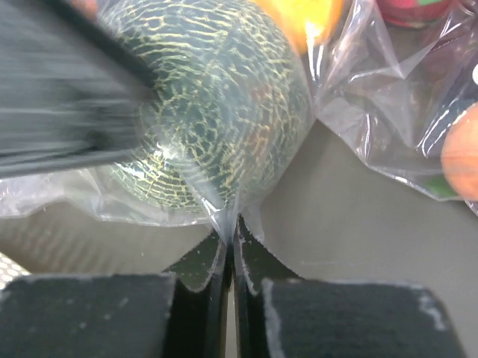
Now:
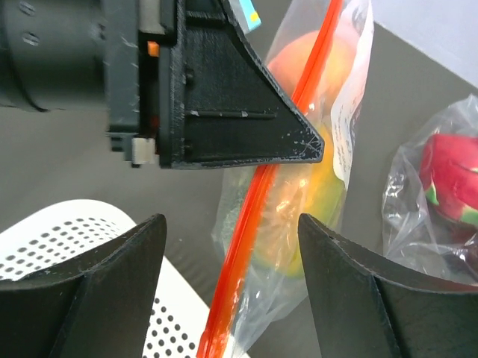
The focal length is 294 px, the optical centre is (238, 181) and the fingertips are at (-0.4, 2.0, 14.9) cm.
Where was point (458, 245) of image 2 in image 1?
[429, 46]
